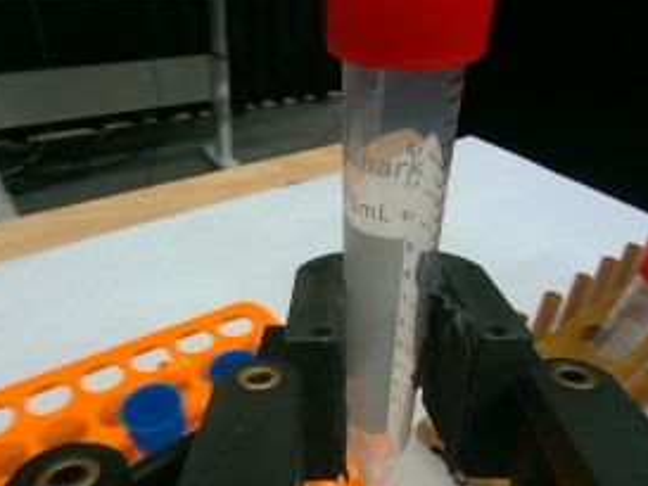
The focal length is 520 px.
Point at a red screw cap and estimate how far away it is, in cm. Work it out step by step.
Position in the image: (390, 32)
Edges: (328, 33), (487, 33)
Size in the image = 487 − 328 = 159 px
True size ≈ 1.8 cm
Depth = focal length × true size ÷ size in the image = 520 × 1.8 ÷ 159 = 5.9 cm
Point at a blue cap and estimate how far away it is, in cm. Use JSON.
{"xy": [153, 404], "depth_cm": 19.8}
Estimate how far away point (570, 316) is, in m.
0.293
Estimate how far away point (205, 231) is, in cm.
42.6
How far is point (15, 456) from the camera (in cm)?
19.9
